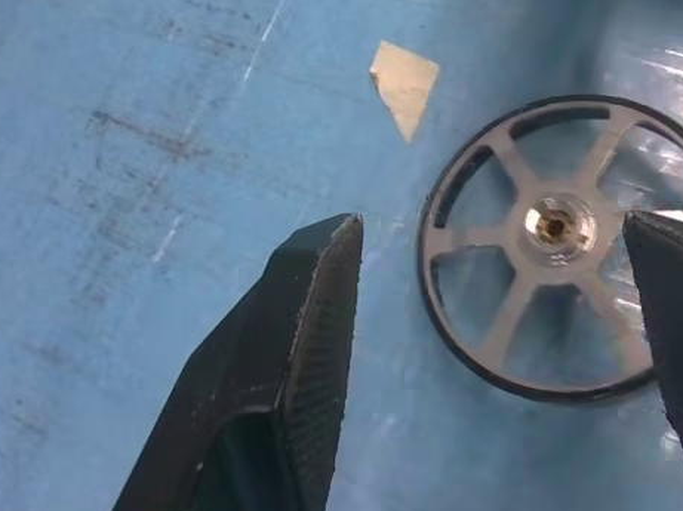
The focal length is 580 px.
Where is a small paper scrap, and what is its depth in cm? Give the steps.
Pixel: (402, 86)
Opposite edges: (373, 82), (427, 103)
Size in the image = sqrt((427 - 373)^2 + (103 - 82)^2) = 58 px
Physical size ≈ 2.1 cm
Depth = focal length * physical size / size in the image = 580 * 2.1 / 58 = 21.0 cm
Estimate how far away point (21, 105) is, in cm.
23.7
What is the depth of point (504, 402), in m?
0.170
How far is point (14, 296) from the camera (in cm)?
21.7
